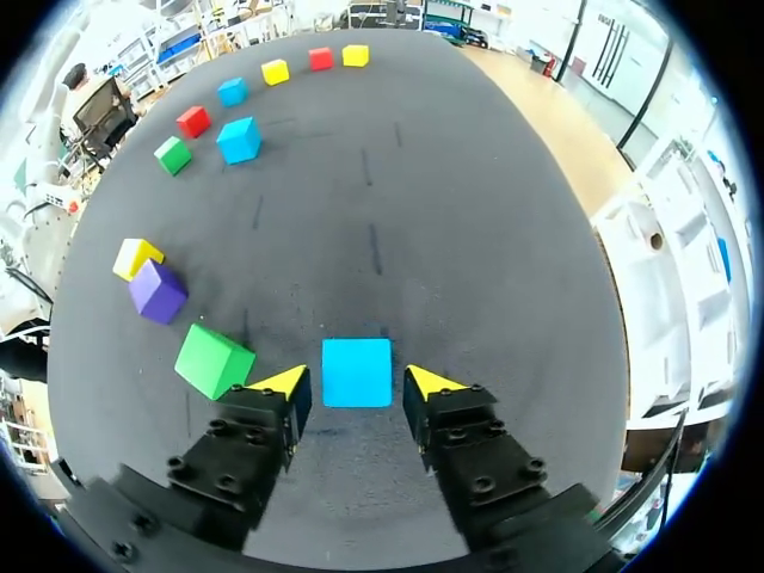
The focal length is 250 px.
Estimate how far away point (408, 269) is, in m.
0.153
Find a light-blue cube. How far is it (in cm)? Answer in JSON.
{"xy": [357, 361], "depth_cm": 10.4}
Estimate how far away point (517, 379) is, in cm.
12.5
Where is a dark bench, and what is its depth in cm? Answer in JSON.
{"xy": [478, 227], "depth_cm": 16.4}
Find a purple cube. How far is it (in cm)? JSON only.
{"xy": [159, 291], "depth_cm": 11.9}
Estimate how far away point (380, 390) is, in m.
0.100
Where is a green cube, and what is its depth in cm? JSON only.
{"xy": [215, 361], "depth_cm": 10.2}
